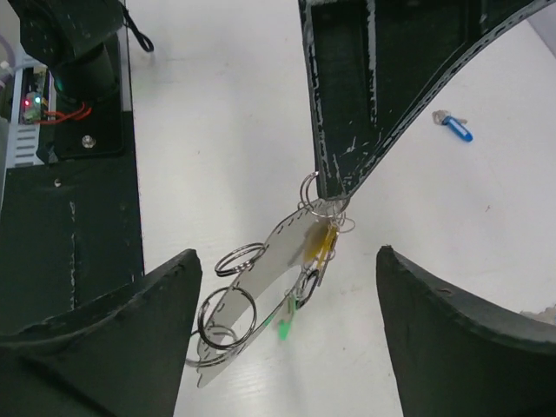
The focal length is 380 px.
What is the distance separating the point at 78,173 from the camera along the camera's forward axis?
40.6cm

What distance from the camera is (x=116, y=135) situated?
0.43 metres

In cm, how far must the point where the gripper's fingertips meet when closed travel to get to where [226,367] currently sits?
22.8

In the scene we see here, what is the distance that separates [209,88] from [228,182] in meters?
0.14

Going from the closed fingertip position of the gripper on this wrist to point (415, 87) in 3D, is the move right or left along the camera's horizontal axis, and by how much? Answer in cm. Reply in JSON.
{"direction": "right", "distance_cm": 5.0}

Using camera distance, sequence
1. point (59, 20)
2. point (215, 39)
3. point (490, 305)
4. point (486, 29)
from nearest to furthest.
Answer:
point (490, 305)
point (486, 29)
point (59, 20)
point (215, 39)

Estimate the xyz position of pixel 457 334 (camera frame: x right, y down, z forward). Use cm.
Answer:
(3.6, 2.6, 7.4)

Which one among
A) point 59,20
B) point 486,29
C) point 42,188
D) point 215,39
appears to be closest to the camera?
point 486,29

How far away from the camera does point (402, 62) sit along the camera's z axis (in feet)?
0.47

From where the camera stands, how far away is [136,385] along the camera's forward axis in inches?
3.39

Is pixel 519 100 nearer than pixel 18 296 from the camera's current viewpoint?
No

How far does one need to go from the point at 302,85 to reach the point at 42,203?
1.126 ft

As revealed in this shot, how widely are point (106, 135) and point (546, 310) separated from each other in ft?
1.74

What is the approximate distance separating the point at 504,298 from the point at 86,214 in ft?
1.49

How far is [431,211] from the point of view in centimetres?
44.5

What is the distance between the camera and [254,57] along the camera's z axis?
52.7 centimetres

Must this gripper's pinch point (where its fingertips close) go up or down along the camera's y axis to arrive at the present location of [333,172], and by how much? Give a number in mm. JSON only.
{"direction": "up", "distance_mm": 35}

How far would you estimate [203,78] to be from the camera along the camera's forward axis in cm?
49.5

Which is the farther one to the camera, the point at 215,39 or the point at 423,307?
the point at 215,39

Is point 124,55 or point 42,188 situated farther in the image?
point 124,55

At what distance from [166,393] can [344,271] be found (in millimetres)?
306

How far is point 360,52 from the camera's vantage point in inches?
5.53

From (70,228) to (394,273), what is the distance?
35.4cm

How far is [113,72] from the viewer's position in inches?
17.58

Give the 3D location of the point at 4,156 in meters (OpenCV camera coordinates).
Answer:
(-0.289, -0.055, 0.404)

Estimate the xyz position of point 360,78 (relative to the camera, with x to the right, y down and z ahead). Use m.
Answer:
(0.032, -0.050, 0.145)

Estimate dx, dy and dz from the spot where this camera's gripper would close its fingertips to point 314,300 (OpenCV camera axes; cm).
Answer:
(3.3, 7.3, 22.5)
